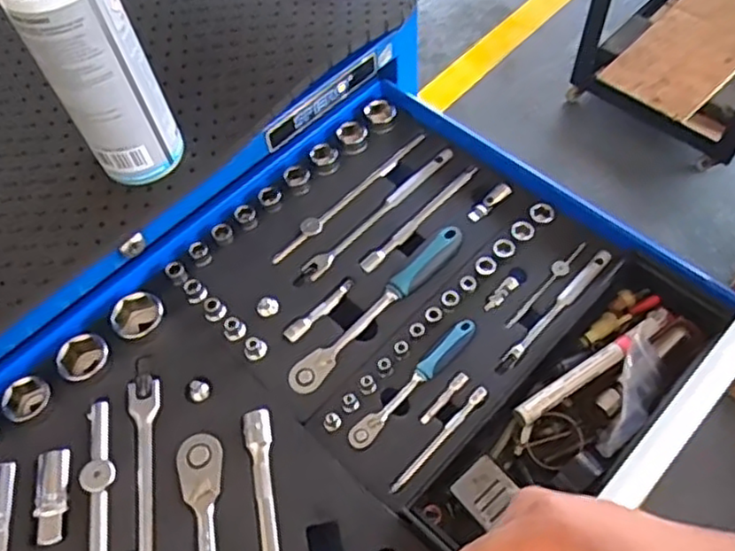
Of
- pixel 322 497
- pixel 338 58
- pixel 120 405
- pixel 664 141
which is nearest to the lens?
pixel 322 497

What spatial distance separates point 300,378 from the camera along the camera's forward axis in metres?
0.526

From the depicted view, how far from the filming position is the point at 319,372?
527 mm

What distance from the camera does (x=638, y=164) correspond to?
179.7 centimetres

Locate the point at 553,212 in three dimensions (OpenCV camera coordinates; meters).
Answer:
(0.159, -0.054, 0.578)

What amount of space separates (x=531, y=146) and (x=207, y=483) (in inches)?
63.69

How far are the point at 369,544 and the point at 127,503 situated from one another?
17.6 centimetres

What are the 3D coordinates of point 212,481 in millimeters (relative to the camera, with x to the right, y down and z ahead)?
(-111, 148, 486)

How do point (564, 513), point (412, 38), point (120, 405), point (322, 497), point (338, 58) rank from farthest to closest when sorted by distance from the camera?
1. point (412, 38)
2. point (338, 58)
3. point (120, 405)
4. point (322, 497)
5. point (564, 513)

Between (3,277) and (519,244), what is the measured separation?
0.402 meters

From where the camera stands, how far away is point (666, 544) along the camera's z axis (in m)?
0.246

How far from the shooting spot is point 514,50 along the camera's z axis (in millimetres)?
1967

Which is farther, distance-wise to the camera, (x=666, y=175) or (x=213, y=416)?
(x=666, y=175)

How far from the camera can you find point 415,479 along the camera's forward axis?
1.561 feet

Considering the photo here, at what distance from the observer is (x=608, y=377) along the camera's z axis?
1.682 ft

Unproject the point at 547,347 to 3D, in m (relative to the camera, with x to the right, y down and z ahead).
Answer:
(0.136, 0.054, 0.511)

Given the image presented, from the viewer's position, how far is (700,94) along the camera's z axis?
1.698 m

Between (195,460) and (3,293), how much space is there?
0.184 m

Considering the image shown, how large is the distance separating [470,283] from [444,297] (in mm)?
25

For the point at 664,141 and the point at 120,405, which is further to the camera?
the point at 664,141

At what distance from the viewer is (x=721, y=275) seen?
146.1 centimetres

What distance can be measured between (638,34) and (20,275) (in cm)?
178.6

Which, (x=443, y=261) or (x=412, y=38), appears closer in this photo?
(x=443, y=261)
